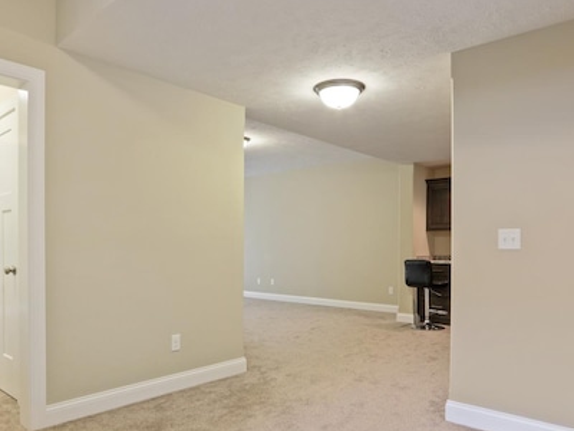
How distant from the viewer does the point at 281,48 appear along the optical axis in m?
2.73

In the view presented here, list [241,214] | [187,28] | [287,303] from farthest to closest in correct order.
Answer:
[287,303] → [241,214] → [187,28]

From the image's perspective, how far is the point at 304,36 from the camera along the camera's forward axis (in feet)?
8.47

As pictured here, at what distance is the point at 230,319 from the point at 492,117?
8.13 feet

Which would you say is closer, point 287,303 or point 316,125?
point 316,125

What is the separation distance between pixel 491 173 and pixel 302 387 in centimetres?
204

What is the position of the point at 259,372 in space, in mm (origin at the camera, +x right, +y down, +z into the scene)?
(-240, 1346, 3734)

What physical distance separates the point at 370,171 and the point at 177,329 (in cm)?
491

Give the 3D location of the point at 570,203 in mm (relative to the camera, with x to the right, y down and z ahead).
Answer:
(1519, -62, 2384)

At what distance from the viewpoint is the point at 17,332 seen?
115 inches

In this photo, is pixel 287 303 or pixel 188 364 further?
pixel 287 303

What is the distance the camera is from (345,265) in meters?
7.58

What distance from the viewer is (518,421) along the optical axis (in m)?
2.45

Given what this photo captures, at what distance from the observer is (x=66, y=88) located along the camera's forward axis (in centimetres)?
279

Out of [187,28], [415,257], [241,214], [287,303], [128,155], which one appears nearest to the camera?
[187,28]

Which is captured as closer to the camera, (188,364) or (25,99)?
(25,99)

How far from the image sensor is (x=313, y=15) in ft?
7.69

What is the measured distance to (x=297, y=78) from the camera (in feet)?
10.5

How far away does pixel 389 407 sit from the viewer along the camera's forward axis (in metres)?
2.94

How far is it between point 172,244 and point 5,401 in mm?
1552

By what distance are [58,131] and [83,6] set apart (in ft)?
2.45

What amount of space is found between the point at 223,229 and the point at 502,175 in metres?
2.15

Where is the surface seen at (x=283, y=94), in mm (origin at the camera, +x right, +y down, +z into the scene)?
(-29, -957, 3566)
